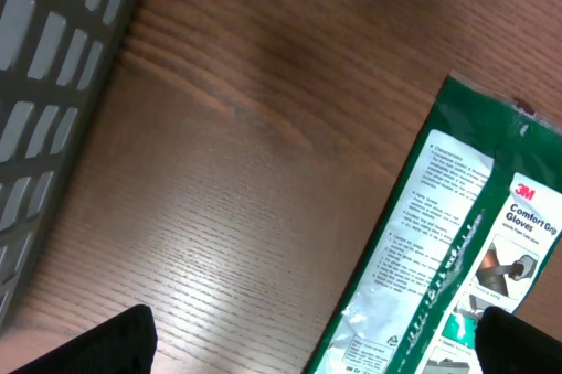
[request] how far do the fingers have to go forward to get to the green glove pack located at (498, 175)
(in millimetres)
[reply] Around 164mm.
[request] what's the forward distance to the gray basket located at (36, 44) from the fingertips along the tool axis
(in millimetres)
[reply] Around 76mm.
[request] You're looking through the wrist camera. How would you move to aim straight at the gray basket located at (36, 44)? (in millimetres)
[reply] 104mm to the left, then 66mm up.
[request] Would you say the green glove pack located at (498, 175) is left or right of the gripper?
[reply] Right.
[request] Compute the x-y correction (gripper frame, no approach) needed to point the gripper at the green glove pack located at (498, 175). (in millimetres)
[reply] 132mm to the right, then 24mm down.
